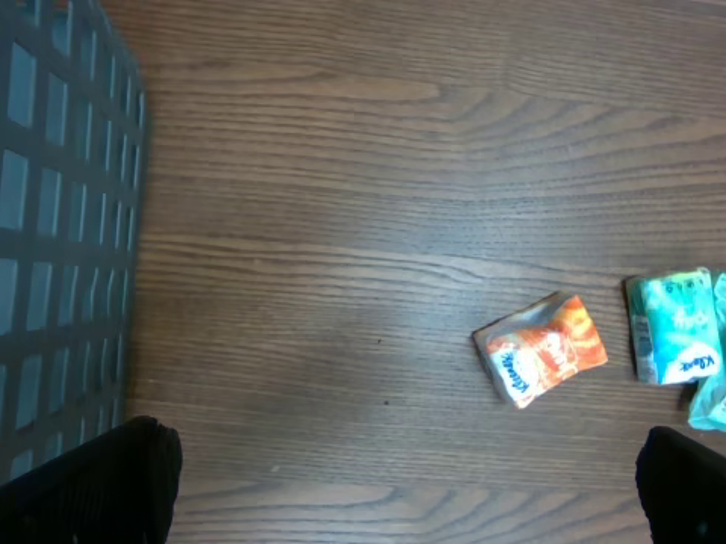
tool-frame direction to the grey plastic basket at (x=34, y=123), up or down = up
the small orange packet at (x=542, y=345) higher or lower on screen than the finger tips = higher
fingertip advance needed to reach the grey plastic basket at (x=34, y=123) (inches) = 4.3
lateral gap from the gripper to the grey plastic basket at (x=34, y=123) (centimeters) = left by 13.3
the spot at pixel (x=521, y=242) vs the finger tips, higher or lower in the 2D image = higher
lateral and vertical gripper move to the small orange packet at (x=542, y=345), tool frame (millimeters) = right by 89; down by 109
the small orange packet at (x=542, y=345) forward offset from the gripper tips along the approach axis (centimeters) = 19.3
